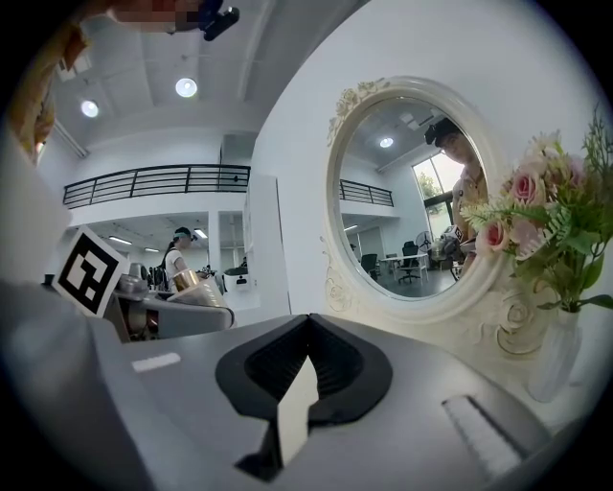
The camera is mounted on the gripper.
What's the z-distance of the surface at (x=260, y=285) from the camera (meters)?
1.070 m

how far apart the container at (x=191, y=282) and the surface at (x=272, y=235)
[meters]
1.049 m

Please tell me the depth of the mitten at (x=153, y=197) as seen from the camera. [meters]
not in view

